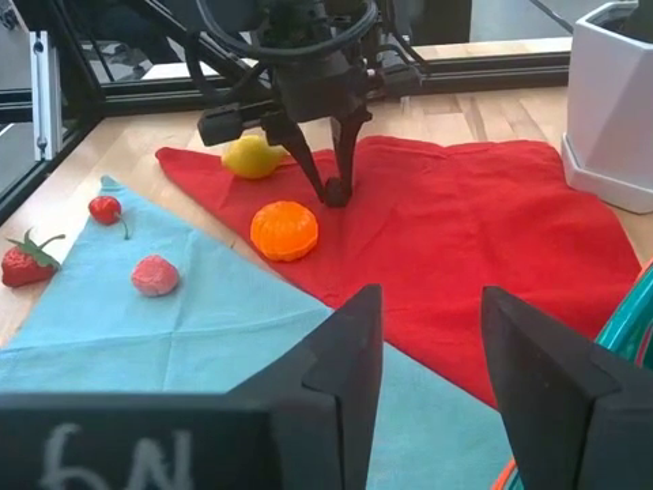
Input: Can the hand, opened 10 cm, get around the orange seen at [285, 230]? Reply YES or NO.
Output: YES
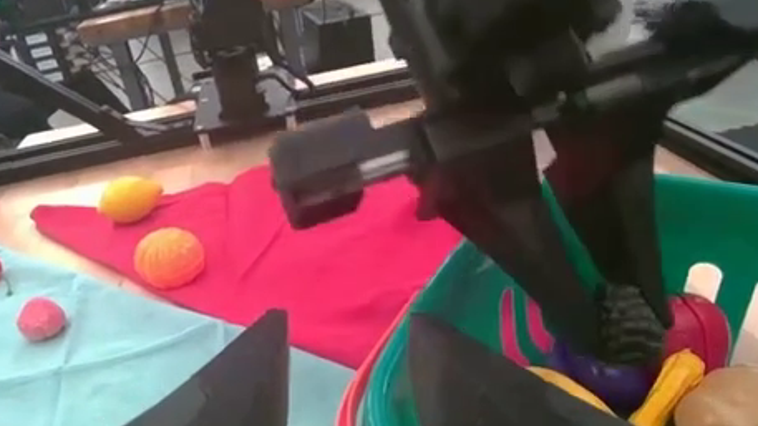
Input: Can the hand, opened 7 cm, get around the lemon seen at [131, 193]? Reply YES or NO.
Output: YES
